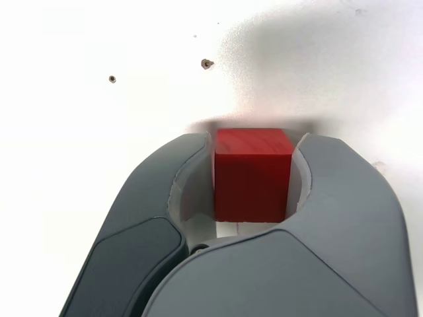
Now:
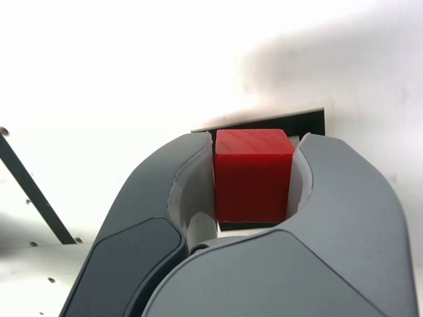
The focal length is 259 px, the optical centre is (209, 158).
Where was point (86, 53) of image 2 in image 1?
out of view
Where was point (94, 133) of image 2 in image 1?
out of view
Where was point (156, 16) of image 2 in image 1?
out of view
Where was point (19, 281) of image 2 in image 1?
out of view
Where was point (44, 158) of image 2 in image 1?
out of view
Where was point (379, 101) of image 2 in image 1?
out of view
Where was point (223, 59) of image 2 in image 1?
out of view
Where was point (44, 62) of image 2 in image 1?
out of view
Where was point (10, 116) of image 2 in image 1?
out of view
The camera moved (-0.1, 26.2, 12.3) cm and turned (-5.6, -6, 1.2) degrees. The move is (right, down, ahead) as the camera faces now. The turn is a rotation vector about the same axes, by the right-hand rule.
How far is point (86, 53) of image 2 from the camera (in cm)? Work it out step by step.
Match in image 1: out of view, so can't triangulate
Depth by eye ~ 18.3 cm
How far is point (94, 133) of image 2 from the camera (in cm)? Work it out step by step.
Match in image 1: out of view, so can't triangulate
Depth by eye ~ 21.5 cm
